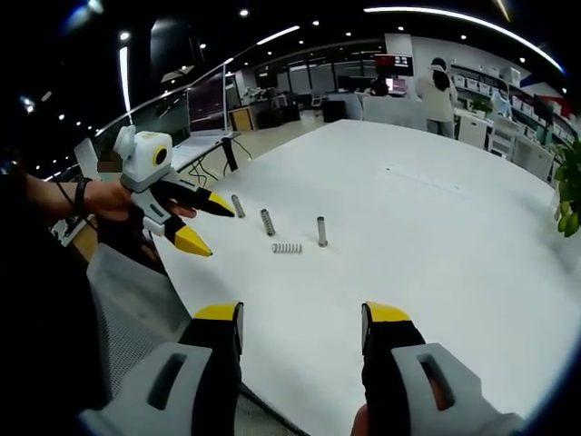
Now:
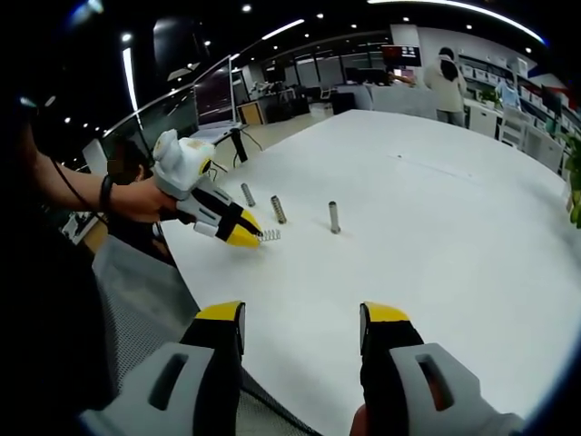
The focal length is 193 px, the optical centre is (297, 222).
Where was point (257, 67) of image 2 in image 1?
[250, 72]
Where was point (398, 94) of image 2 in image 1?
[389, 103]
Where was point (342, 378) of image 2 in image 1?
[331, 384]
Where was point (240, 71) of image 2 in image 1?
[233, 75]
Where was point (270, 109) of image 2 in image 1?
[261, 115]
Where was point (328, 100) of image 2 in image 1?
[318, 107]
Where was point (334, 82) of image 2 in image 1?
[326, 89]
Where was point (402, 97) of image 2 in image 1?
[392, 107]
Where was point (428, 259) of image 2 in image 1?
[413, 271]
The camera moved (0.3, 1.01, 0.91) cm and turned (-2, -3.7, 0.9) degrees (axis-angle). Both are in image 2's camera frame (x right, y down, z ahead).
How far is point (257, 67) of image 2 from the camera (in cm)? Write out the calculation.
Match in image 1: (250, 72)
Lens distortion: too large to triangulate
Depth ~ 441.7 cm
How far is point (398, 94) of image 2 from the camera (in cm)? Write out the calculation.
Match in image 1: (389, 103)
Lens distortion: too large to triangulate
Depth ~ 90.4 cm
